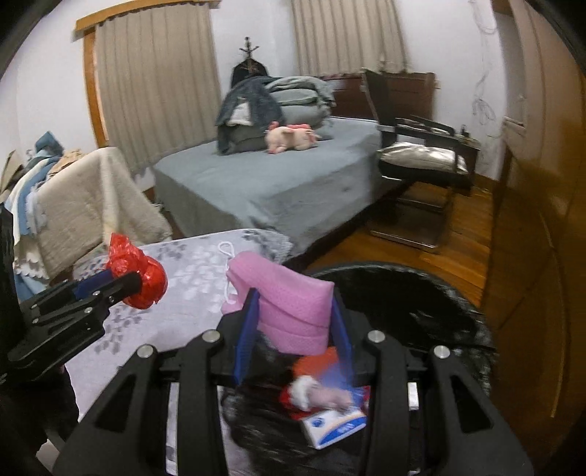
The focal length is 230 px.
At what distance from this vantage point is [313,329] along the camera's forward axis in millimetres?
113

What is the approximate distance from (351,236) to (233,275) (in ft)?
3.916

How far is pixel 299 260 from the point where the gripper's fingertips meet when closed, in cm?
95.2

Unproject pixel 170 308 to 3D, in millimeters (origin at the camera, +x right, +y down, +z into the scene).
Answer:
(-217, 121, 340)

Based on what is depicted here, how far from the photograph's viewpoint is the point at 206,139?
2450 mm

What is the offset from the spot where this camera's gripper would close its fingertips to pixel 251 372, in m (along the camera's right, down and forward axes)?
(-0.049, 0.112, 0.089)

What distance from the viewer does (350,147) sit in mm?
1190

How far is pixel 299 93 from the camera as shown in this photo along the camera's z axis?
1.238m

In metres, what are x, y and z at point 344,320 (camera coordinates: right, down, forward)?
(0.022, 0.035, 0.092)

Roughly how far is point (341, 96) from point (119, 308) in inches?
109.03

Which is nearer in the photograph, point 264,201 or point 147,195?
point 264,201

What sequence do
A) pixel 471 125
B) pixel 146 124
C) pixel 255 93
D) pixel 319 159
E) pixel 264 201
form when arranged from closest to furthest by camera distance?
pixel 264 201 → pixel 319 159 → pixel 255 93 → pixel 471 125 → pixel 146 124

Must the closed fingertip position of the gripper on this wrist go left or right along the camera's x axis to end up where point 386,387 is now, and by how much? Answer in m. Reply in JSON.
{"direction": "right", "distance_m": 0.027}

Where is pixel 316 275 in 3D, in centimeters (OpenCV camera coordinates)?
(3.6, 5.5, 34.8)

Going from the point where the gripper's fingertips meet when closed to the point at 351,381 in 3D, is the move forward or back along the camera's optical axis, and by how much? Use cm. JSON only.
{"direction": "back", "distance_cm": 6.4}

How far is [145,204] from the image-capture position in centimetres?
64.1

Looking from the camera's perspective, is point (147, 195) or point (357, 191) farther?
point (147, 195)

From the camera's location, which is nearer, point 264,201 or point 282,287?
point 282,287

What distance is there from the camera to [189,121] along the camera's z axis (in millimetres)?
2189

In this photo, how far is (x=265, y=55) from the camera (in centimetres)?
233.8

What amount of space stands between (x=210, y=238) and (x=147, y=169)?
2360 mm

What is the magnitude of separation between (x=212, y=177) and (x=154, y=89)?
1898 mm

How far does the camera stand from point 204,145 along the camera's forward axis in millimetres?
1940

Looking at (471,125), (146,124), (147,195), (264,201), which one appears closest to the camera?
(264,201)

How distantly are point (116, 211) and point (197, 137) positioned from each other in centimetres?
231.7

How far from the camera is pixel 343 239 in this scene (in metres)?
1.258

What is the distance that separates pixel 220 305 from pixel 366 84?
42.21 inches
